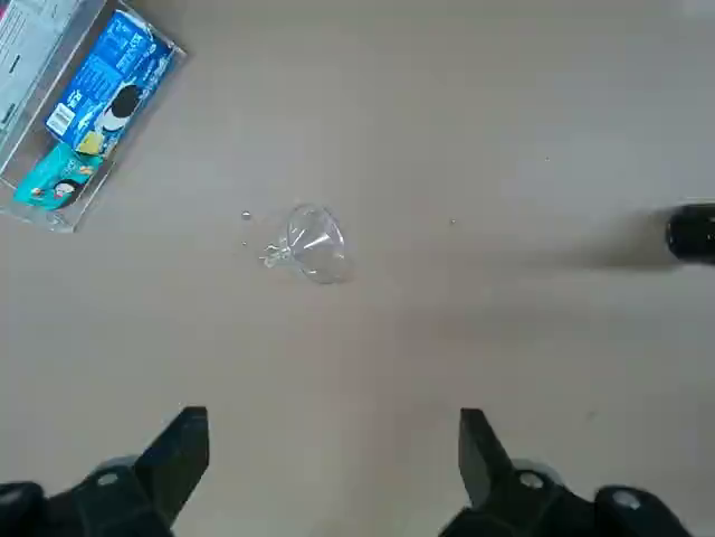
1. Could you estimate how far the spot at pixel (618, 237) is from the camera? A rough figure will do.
0.63 m.
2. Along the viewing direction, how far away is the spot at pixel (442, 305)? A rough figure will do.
0.65 m.
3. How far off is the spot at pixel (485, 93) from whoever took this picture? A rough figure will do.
0.60 m.
